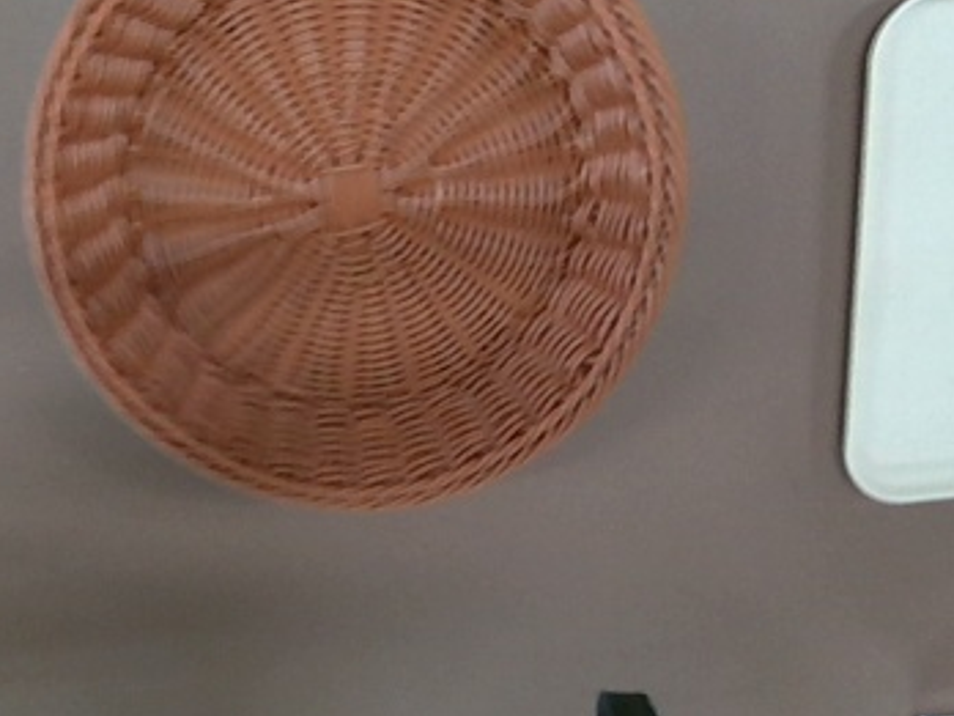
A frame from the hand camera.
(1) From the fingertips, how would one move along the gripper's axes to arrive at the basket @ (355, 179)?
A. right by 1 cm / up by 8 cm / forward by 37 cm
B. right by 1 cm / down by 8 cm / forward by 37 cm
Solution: A. right by 1 cm / up by 8 cm / forward by 37 cm
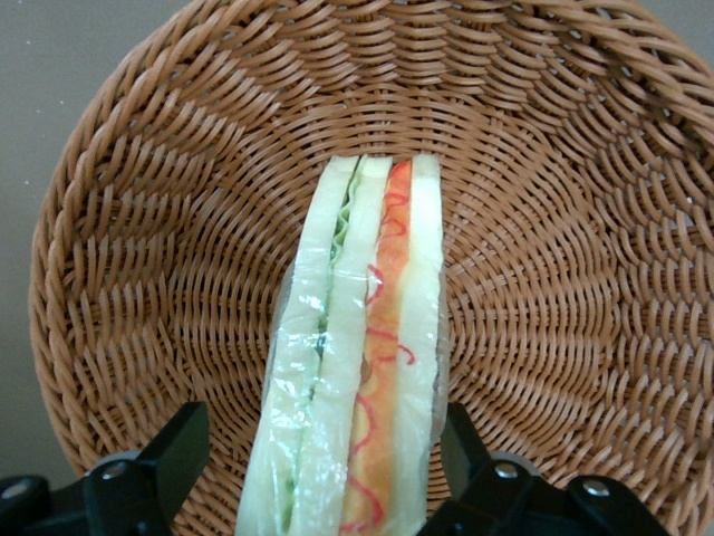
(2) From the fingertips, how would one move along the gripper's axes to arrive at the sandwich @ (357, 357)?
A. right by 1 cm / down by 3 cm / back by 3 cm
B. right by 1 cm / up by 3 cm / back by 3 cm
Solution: B. right by 1 cm / up by 3 cm / back by 3 cm
